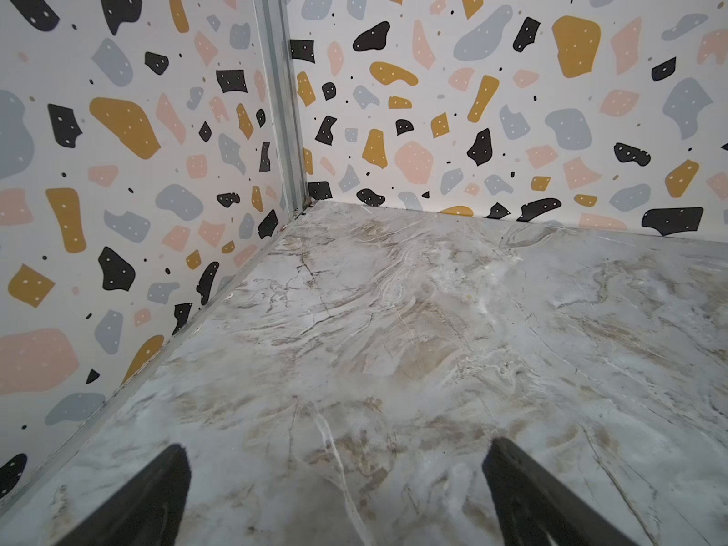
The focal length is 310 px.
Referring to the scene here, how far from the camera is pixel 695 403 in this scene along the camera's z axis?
0.752 feet

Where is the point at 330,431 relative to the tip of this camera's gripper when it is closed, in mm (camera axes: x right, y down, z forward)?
(-15, 51, 119)

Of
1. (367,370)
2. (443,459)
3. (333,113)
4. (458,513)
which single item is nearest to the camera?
(458,513)

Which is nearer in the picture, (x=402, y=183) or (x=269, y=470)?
(x=269, y=470)

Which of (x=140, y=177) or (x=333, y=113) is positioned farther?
(x=333, y=113)

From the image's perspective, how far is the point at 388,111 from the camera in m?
0.460

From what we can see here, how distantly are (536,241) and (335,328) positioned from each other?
27.9 cm

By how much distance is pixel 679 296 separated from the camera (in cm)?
31.7

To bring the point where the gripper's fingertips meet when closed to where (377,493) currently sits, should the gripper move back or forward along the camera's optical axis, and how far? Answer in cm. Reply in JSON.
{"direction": "forward", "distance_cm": 8.9}

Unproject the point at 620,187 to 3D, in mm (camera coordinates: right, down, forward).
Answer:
(330, -102, 430)

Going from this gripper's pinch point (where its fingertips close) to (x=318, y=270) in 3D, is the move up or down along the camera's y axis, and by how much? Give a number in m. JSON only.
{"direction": "up", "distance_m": 0.056}

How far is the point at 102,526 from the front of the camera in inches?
2.22

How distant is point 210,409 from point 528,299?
0.305 m

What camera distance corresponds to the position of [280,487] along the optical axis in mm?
183

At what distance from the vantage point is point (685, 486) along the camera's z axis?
18.8 centimetres

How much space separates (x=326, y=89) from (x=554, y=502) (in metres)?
0.507

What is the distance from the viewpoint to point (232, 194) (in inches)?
16.26

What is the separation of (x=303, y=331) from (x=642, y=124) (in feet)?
1.477

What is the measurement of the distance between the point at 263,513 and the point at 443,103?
467 mm

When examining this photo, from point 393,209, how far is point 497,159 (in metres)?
0.157

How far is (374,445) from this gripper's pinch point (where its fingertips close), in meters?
0.126

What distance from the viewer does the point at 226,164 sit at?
0.392 meters

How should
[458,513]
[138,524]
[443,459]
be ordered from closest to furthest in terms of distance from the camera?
1. [138,524]
2. [458,513]
3. [443,459]

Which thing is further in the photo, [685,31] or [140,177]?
[685,31]

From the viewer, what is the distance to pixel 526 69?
1.291 ft

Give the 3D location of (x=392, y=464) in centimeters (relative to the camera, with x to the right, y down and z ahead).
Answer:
(1.7, 11.5, 19.4)

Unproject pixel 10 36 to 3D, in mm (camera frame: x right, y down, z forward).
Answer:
(-238, -149, 191)
